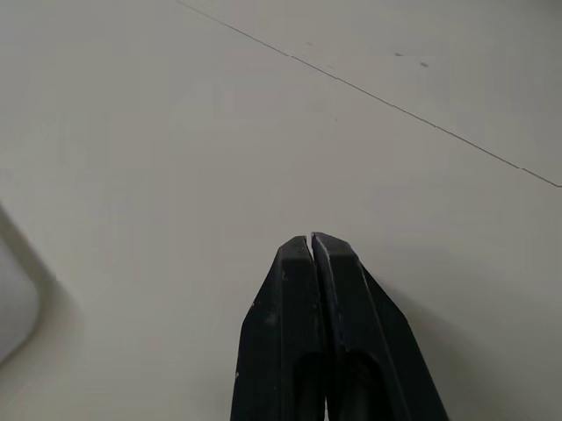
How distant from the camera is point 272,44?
0.200 m

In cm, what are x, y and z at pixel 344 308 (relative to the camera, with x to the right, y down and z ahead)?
(1.3, 1.8, 6.4)

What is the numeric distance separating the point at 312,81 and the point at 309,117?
2.6 cm

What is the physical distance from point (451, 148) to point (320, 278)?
0.363 ft

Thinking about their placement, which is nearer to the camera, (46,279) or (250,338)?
(250,338)

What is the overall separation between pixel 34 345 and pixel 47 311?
0.012 m

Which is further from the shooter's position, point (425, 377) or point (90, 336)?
point (90, 336)

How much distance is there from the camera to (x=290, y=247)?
0.267 ft

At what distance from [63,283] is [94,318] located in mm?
20

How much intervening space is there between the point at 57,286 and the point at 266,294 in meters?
0.101

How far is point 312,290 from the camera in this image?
0.224ft

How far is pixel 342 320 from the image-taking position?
6.2 cm

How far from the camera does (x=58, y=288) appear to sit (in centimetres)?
12.8

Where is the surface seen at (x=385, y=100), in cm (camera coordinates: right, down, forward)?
(5.4, -5.4, 16.9)

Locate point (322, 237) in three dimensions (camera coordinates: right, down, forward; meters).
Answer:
(0.011, 0.007, 0.085)

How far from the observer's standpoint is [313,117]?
168 millimetres

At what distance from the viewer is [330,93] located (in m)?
0.175

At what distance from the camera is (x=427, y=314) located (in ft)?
0.357

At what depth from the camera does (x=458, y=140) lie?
0.502 ft

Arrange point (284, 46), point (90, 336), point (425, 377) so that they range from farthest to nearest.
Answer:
point (284, 46) > point (90, 336) > point (425, 377)

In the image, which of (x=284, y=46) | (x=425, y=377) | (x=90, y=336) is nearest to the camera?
(x=425, y=377)

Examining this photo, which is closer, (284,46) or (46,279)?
(46,279)
